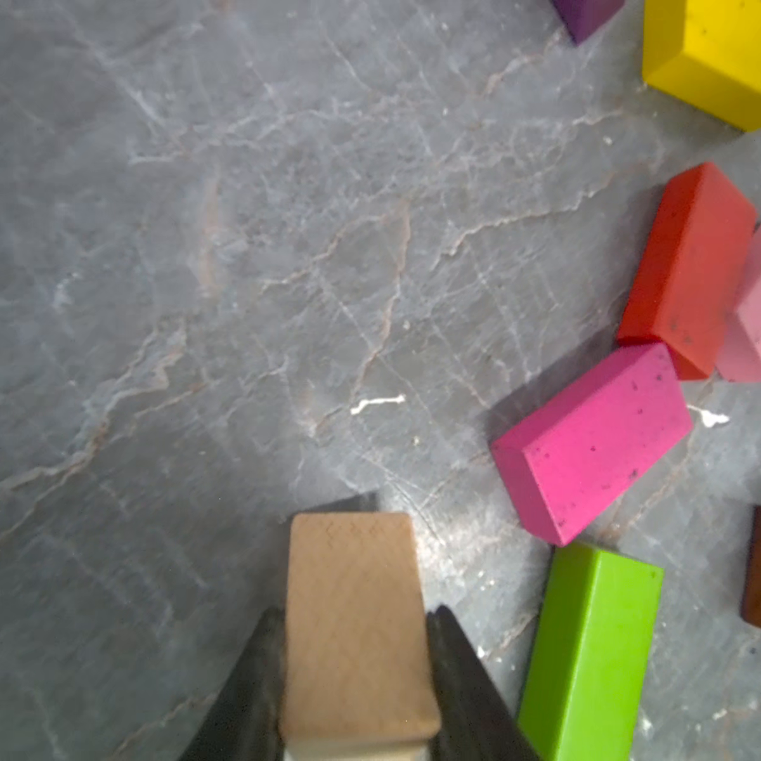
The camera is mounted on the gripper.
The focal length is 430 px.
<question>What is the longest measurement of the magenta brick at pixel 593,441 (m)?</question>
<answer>I'd say 0.063m.</answer>
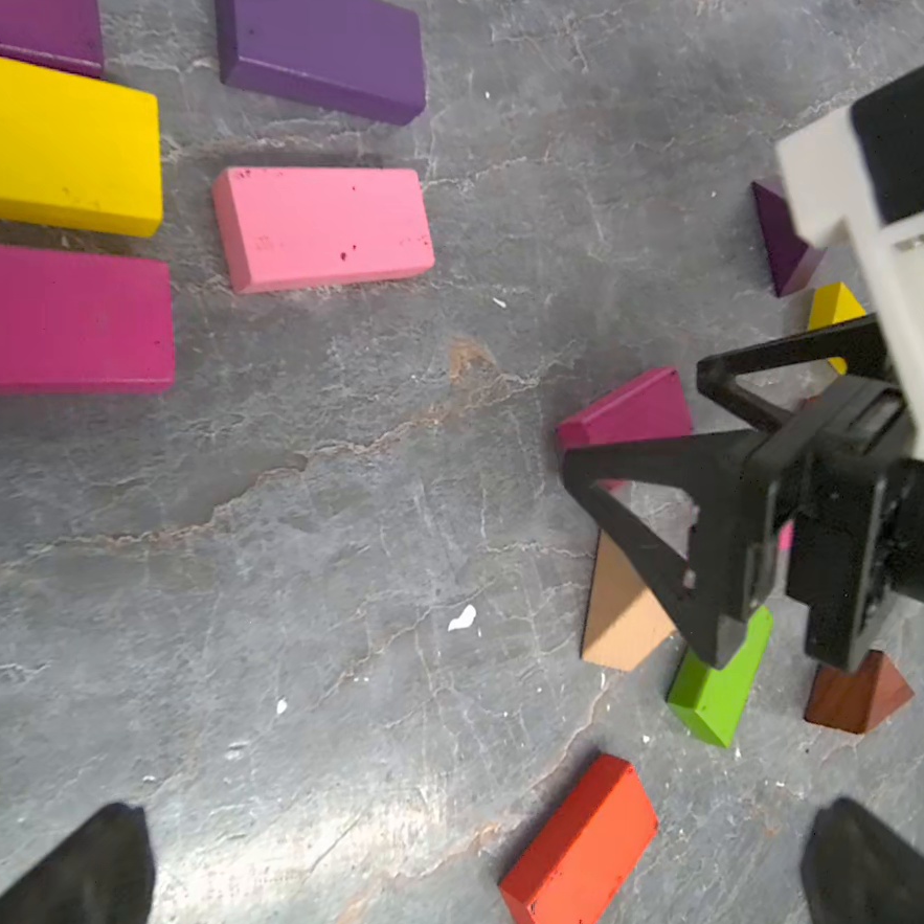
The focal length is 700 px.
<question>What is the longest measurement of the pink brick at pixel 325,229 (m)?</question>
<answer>I'd say 0.062m.</answer>
